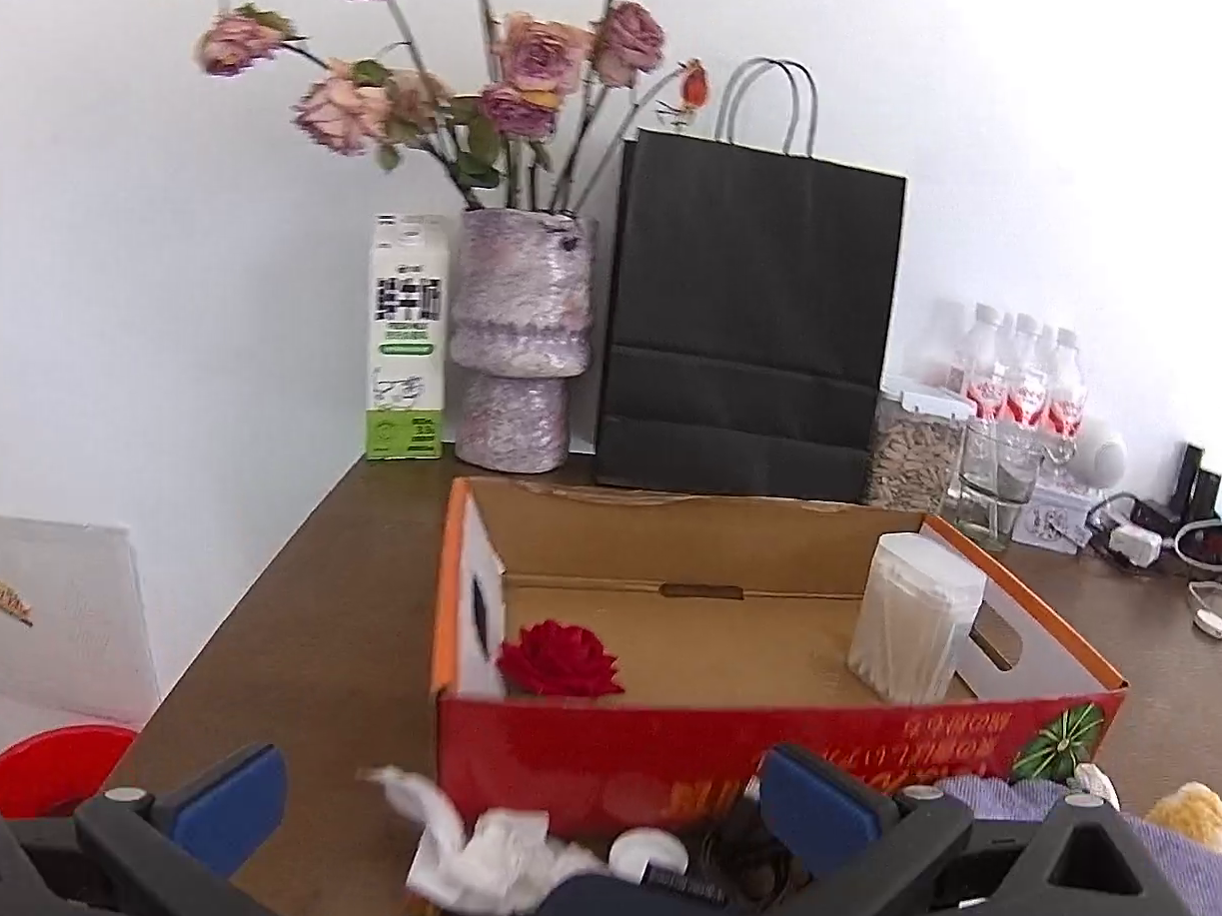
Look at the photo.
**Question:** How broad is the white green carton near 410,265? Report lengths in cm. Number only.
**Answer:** 7.0

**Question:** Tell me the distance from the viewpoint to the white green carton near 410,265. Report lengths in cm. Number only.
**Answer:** 63.4

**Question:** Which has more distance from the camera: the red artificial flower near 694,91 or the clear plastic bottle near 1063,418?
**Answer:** clear plastic bottle

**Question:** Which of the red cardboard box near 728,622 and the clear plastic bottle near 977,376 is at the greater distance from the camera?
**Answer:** clear plastic bottle

